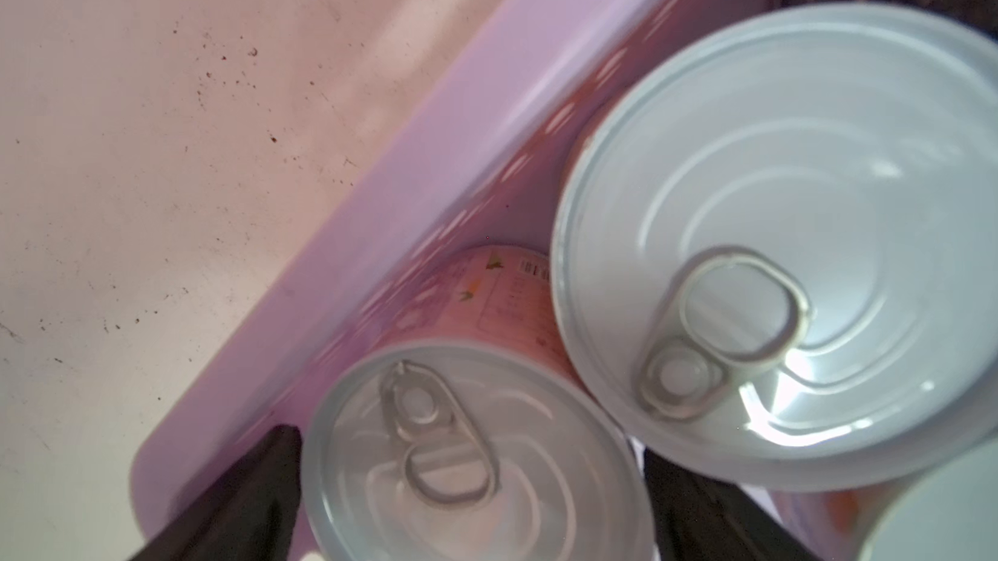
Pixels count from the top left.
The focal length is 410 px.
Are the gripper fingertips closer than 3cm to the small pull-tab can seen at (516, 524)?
yes
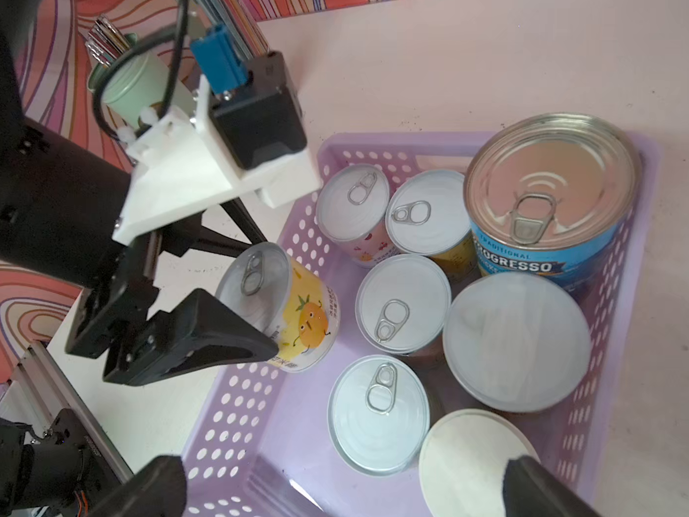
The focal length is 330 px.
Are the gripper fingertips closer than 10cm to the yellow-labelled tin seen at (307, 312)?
no
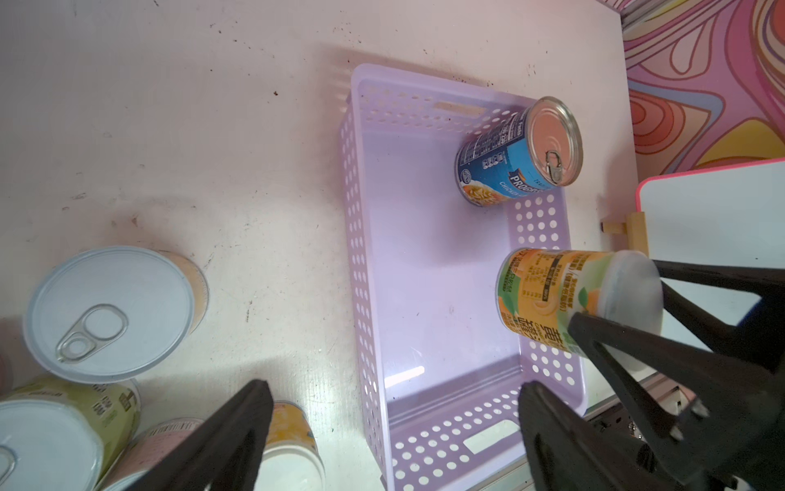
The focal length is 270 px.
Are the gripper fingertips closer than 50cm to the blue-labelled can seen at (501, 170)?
yes
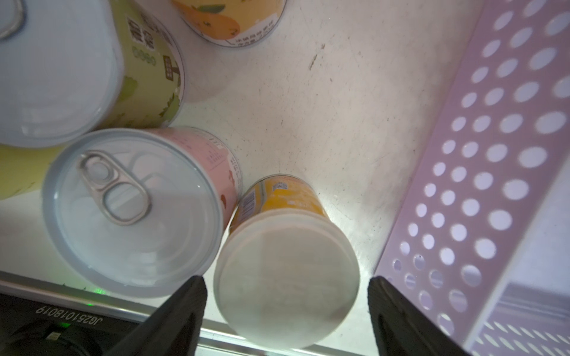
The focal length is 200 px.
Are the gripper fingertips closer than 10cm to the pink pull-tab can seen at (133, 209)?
yes
